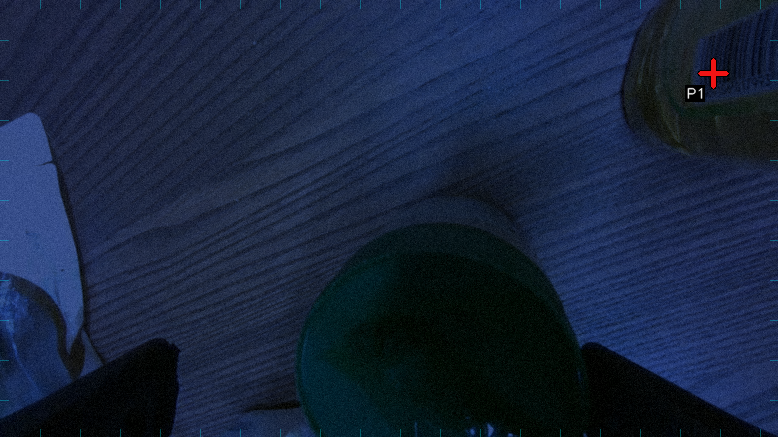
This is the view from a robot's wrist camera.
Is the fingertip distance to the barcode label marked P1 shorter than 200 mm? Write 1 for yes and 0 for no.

1

